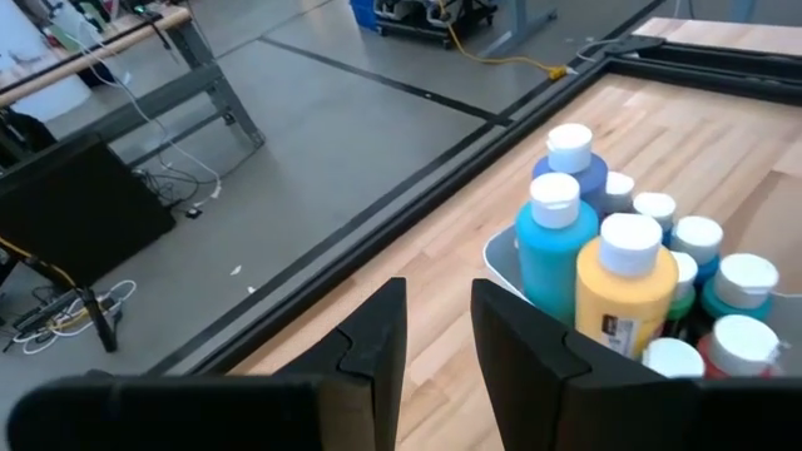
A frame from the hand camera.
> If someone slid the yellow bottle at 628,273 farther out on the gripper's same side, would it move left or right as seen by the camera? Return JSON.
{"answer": "right"}
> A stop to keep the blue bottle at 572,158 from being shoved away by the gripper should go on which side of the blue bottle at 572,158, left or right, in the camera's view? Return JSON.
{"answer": "right"}
